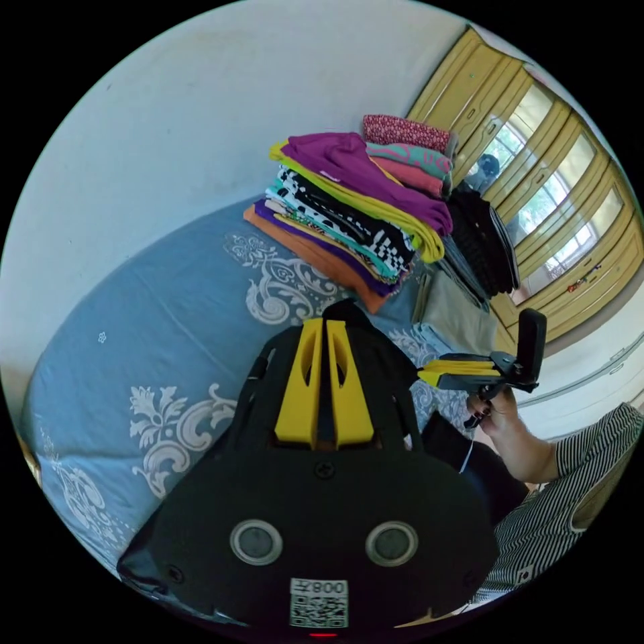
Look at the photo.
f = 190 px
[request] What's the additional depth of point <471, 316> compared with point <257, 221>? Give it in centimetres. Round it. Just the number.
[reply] 21
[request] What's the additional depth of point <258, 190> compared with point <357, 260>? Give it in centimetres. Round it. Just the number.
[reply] 16
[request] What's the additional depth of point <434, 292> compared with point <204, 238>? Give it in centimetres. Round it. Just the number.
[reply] 21
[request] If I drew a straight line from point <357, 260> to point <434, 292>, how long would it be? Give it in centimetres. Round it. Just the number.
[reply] 45
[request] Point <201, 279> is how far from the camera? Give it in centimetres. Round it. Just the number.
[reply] 52
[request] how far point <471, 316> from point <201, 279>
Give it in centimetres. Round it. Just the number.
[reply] 126
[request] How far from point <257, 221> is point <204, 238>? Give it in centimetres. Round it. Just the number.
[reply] 22
